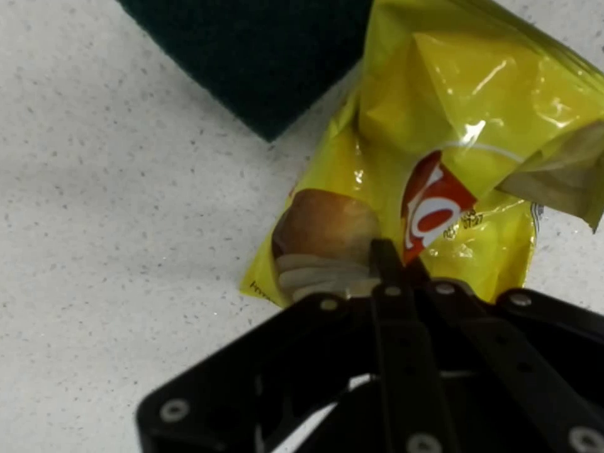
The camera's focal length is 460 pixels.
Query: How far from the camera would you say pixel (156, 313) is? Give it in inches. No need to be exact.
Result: Somewhere near 10 in.
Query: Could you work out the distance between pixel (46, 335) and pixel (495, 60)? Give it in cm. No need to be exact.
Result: ~26 cm
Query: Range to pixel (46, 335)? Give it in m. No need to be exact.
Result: That's 0.26 m.
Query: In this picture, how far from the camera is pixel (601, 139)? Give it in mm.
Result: It's about 135 mm away.
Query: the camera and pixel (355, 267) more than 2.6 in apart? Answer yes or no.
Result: yes
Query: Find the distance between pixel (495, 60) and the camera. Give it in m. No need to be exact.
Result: I'd estimate 0.13 m.
